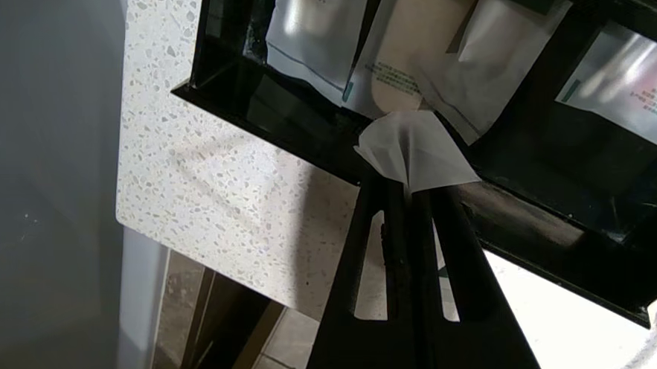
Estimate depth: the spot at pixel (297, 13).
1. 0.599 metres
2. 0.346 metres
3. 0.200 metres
3.

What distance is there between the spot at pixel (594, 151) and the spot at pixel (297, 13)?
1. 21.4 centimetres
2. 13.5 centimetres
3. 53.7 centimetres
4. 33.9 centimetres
2.

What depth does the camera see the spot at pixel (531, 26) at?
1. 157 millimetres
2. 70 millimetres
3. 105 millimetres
1.

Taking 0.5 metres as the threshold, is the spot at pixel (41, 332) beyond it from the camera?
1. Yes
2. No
1.

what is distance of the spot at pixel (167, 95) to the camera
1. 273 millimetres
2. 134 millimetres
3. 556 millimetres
1.

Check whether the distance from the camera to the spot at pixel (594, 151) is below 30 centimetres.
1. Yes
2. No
1.

